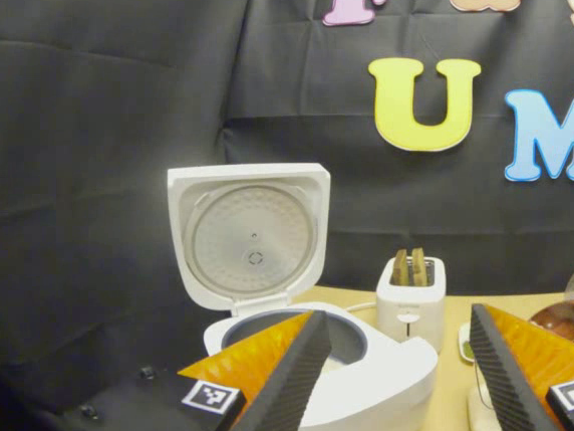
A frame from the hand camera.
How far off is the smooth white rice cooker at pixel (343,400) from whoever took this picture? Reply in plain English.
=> The camera is separated from the smooth white rice cooker at pixel (343,400) by 0.273 metres.
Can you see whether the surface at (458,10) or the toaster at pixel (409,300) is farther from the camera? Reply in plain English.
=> Of the surface at (458,10) and the toaster at pixel (409,300), the one sitting further away is the surface at (458,10).
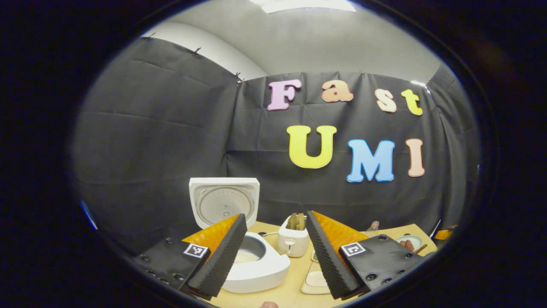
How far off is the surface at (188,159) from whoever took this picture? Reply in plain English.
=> The camera is separated from the surface at (188,159) by 0.837 metres.
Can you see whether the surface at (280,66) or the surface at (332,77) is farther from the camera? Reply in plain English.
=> Of the surface at (280,66) and the surface at (332,77), the one sitting further away is the surface at (280,66).
